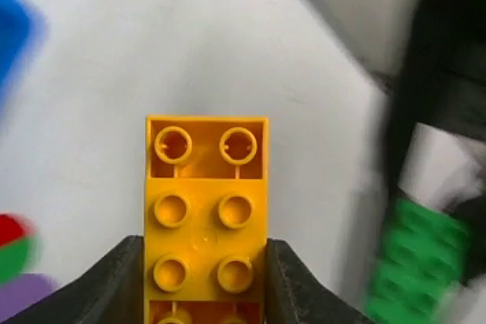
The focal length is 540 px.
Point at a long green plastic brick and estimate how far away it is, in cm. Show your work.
Position in the image: (425, 244)
Edge pixels: (380, 261), (451, 284)
Size in the image = √((451 - 380)² + (284 - 261)²) = 75 px
True size ≈ 3.2 cm
Depth = focal length × true size / size in the image = 540 × 3.2 / 75 = 23.0 cm
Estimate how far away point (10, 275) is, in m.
0.302
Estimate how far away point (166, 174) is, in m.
0.137
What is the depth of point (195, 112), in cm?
47.6
